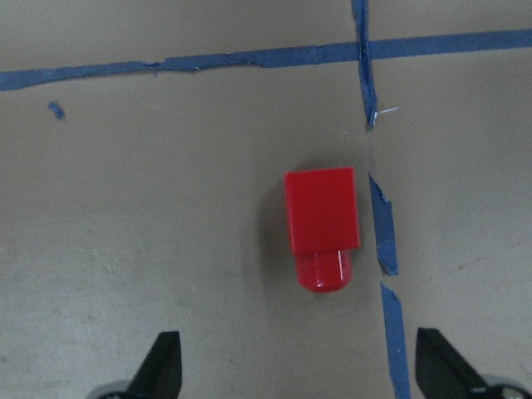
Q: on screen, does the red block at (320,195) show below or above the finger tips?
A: In the picture, the red block at (320,195) is above the finger tips.
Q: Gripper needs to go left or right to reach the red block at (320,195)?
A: From what I can see, right.
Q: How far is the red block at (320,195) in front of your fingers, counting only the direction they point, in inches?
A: 0.8 inches more.
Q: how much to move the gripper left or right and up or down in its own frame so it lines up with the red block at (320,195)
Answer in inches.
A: Move 0.5 inches to the right and 2.3 inches up.
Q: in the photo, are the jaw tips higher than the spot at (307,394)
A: Yes.
